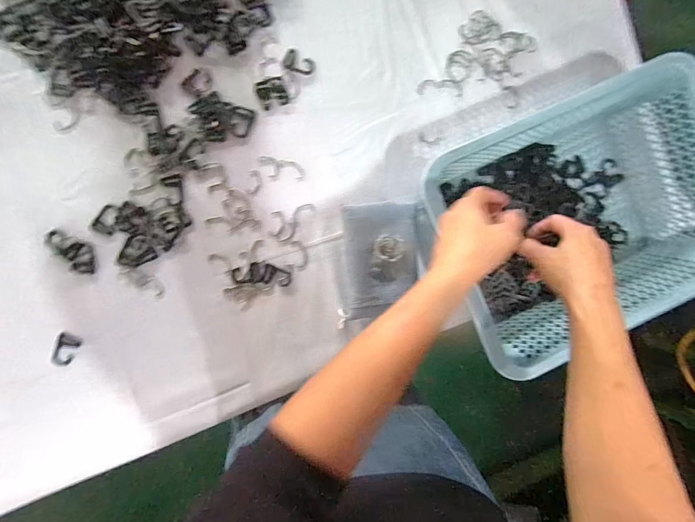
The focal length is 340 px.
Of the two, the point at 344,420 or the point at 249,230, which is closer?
the point at 344,420

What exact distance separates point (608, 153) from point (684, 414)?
1.095m

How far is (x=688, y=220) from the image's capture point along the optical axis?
0.489 metres

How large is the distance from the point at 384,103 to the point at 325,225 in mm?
196

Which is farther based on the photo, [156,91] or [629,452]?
[156,91]

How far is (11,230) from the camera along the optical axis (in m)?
0.443

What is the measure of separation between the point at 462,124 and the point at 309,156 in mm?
237

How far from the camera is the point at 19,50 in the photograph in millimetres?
437

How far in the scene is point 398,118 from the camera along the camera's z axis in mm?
496

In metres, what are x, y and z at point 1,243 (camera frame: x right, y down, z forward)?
(-0.453, -0.022, 0.445)

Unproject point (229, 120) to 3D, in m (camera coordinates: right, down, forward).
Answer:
(-0.164, -0.195, 0.473)

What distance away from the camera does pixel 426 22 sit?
19.53 inches

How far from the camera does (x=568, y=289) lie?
0.312 meters

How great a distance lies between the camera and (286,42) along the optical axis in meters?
0.476

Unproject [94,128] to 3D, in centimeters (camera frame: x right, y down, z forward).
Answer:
(-33.7, -17.6, 45.4)

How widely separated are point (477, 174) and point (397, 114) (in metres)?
0.151

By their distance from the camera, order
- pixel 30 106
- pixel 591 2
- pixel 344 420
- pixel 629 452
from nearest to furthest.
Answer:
pixel 344 420
pixel 629 452
pixel 30 106
pixel 591 2

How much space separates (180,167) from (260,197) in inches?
4.46

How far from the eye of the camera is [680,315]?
1015 mm

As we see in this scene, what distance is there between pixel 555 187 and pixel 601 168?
0.084 meters

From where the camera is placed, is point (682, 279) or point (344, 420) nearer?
point (344, 420)

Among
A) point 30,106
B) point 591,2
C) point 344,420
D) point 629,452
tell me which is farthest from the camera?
point 591,2

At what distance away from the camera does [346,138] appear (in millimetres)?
491
